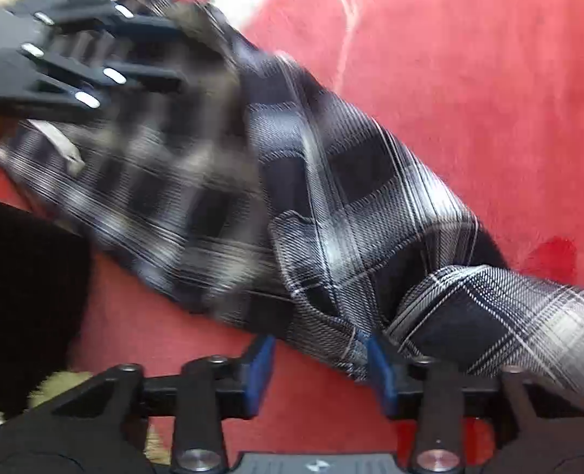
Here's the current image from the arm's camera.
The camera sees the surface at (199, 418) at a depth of 3 inches.
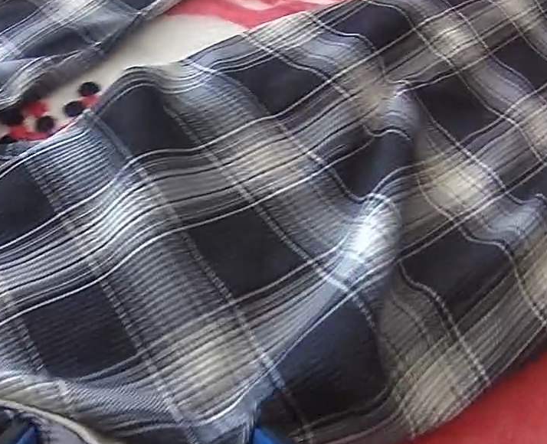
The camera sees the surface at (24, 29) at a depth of 11 inches.
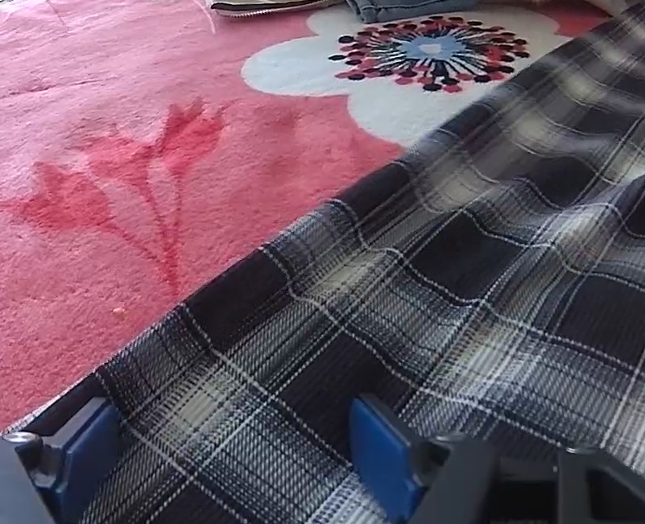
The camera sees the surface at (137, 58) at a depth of 16 inches.
